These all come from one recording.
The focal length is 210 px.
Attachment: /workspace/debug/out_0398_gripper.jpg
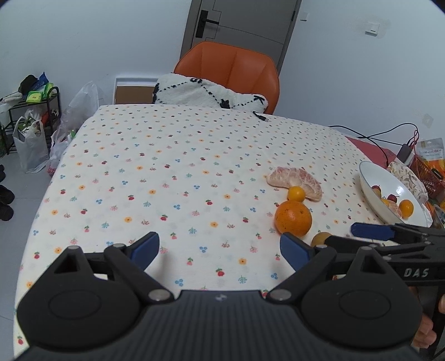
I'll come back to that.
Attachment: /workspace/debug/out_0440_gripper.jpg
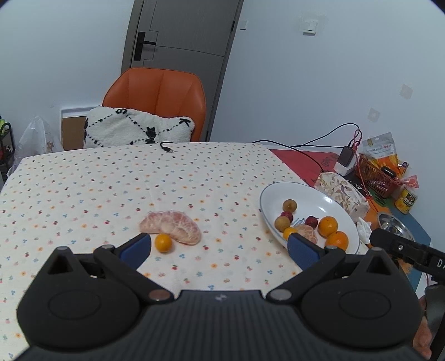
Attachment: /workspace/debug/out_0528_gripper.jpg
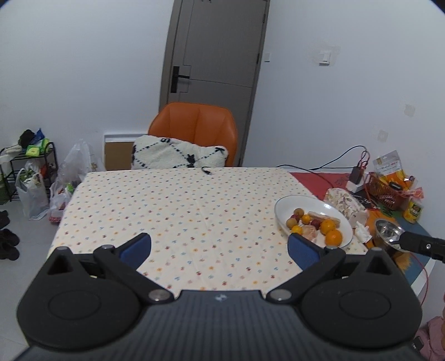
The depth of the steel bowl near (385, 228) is 452 mm.
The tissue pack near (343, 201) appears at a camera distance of 514 mm.
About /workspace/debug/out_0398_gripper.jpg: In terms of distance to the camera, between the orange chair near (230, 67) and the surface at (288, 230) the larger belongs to the orange chair near (230, 67).
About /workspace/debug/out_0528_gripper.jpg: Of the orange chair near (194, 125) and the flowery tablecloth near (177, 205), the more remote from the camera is the orange chair.
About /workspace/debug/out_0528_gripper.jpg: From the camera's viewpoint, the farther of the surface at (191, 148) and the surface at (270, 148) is the surface at (270, 148).
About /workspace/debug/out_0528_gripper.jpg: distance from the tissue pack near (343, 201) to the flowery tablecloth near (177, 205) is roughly 451 mm
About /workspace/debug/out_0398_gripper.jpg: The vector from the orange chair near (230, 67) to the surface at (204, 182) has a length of 802 mm.
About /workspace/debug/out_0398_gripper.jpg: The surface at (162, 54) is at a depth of 1295 mm.
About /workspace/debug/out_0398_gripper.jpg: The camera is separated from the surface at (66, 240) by 153 mm.
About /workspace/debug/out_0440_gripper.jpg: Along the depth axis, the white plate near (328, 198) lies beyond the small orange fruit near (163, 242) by 148 mm.
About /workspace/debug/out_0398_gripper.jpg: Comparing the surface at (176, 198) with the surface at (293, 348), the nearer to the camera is the surface at (293, 348).
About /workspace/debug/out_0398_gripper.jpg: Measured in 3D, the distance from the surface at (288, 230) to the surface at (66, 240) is 224 mm.
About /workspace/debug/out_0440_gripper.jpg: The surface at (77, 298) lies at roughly 48 mm from the camera.
